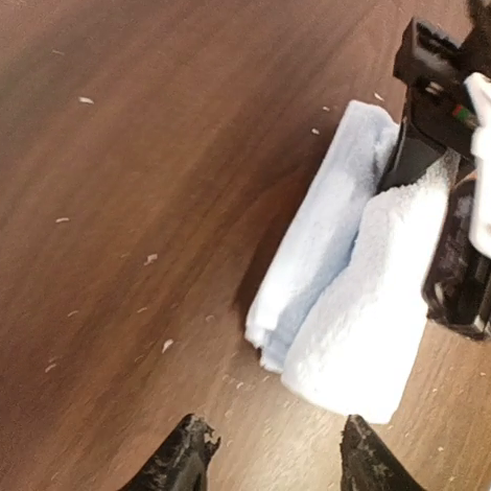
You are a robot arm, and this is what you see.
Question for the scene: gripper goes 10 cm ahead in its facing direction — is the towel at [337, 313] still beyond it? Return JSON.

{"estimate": false}

